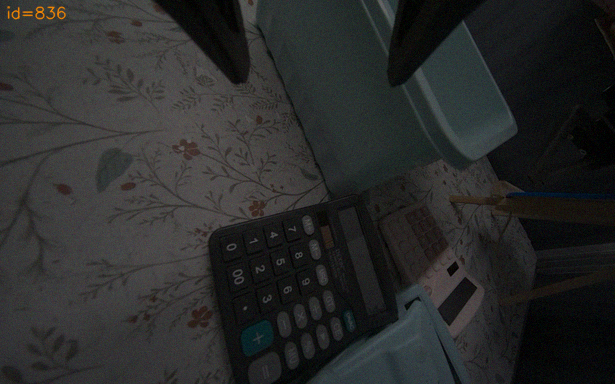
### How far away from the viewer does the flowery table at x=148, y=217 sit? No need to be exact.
roughly 16 cm

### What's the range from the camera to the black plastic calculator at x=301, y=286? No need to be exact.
roughly 18 cm

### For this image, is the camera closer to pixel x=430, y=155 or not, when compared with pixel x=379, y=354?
yes

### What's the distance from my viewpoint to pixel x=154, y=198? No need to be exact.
roughly 16 cm

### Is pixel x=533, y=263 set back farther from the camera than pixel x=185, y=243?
yes

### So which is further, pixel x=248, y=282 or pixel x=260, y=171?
pixel x=260, y=171

